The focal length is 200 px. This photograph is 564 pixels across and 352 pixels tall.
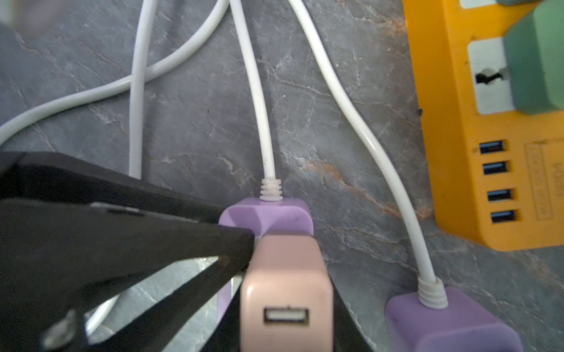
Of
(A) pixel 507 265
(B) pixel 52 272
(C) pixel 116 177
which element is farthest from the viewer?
(A) pixel 507 265

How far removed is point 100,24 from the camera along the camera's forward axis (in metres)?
0.145

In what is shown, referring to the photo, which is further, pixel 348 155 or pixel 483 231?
pixel 348 155

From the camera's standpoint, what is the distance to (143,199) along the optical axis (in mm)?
89

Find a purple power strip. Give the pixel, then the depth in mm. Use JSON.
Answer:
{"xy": [268, 217], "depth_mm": 100}

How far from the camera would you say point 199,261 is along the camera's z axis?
0.134 m

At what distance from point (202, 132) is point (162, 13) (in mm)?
86

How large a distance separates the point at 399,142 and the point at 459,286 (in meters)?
0.091

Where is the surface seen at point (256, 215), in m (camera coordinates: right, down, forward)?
(-0.014, 0.022, 0.101)

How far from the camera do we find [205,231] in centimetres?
7.7

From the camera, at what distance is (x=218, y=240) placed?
8.1 cm

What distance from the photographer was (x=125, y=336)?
69mm

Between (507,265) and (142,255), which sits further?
(507,265)

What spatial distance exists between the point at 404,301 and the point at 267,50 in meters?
0.172

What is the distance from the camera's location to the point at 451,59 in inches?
3.86

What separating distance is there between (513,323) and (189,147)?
0.228m

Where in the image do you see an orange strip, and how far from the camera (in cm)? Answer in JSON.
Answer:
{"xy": [442, 136], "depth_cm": 11.0}

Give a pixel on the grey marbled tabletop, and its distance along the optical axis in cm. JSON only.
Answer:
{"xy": [198, 122], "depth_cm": 13.7}

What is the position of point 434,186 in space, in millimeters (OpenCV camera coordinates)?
(92, 10, 121)

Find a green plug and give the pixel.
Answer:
[537, 61]

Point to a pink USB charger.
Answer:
(285, 274)

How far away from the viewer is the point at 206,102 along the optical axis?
13.7cm
